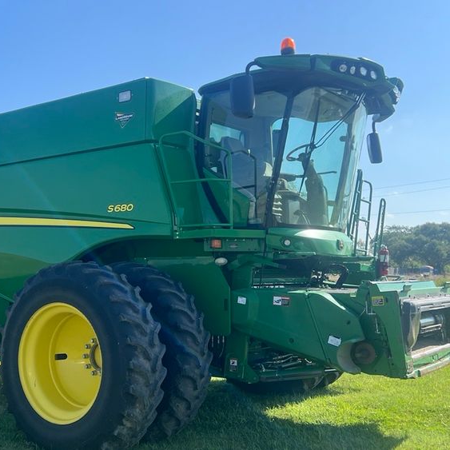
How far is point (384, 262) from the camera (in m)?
5.98
